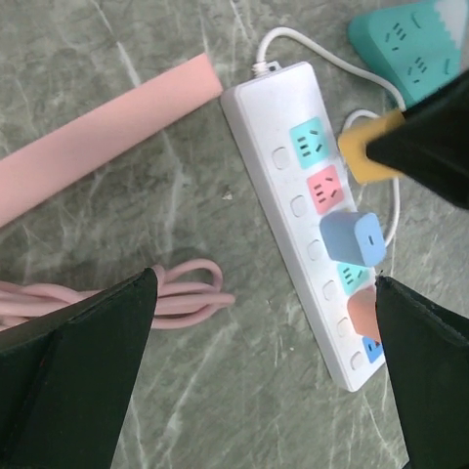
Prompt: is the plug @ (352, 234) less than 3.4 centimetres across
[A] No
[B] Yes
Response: A

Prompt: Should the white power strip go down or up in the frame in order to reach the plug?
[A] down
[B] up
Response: A

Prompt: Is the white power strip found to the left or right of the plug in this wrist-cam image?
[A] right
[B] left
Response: B

